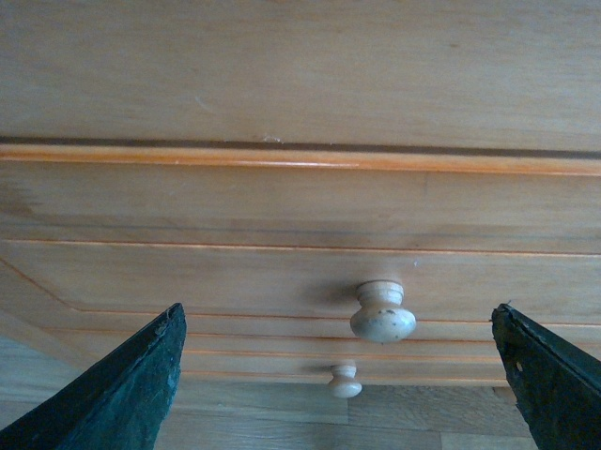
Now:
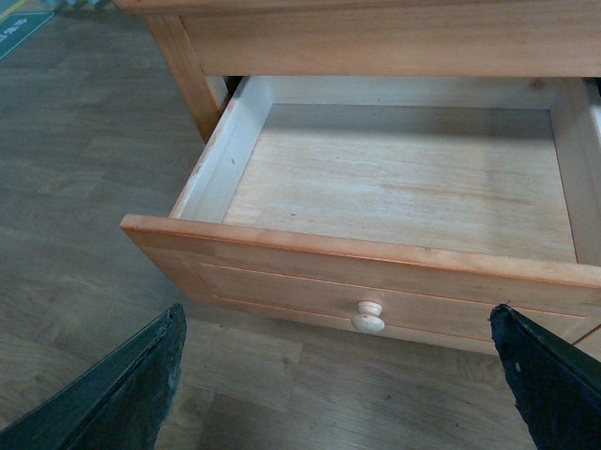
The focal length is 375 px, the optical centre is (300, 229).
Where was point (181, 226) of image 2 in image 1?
out of view
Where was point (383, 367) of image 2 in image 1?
out of view
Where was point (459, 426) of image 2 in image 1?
out of view
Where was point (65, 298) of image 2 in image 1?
out of view
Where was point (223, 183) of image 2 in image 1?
out of view
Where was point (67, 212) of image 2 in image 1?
out of view
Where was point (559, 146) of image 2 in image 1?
out of view
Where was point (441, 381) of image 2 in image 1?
out of view
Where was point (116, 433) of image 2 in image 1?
on the gripper
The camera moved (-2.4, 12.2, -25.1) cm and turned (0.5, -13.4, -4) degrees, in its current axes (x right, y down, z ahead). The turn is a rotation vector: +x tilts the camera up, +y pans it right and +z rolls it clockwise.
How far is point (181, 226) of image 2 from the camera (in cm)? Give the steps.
Same point in image 1: out of view, so can't triangulate
Depth by eye ≈ 26.8 cm
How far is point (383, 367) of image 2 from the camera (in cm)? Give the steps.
Same point in image 1: out of view, so can't triangulate
Depth by eye ≈ 58.4 cm
